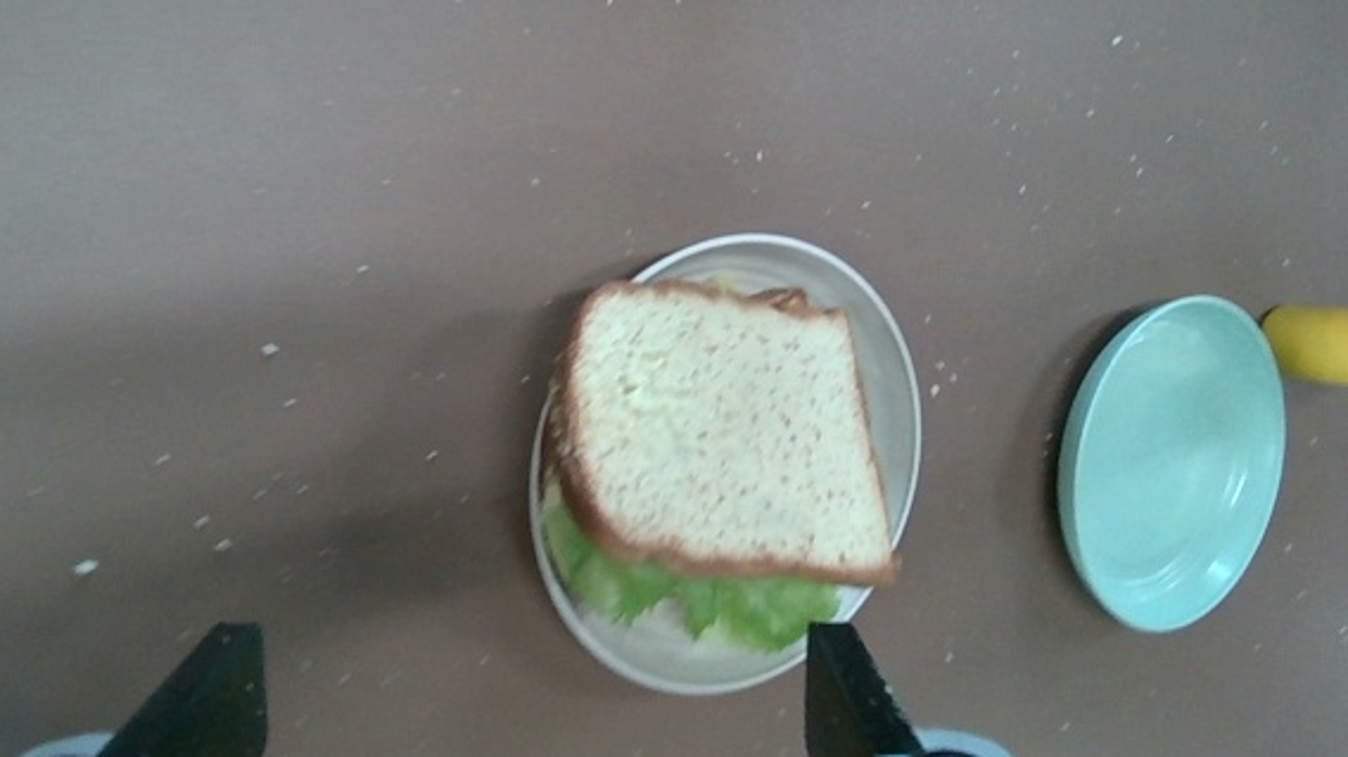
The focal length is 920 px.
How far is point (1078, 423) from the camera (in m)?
0.502
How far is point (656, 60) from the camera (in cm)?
39.0
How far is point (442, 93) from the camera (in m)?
0.351
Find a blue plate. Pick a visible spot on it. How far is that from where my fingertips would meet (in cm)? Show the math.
Where the fingertips would meet: pixel (539, 643), depth ≈ 16.4 cm
Blue plate: pixel (1171, 461), depth ≈ 55.8 cm
Ahead = object depth - fingertip depth = 55.8 - 16.4 = 39.4 cm
Right of the fingertips ≈ 36.2 cm
Down from the fingertips ≈ 3.9 cm
Straight-line distance = √(ahead² + right² + down²) = √(39.4² + 36.2² + 3.9²) = 53.6 cm
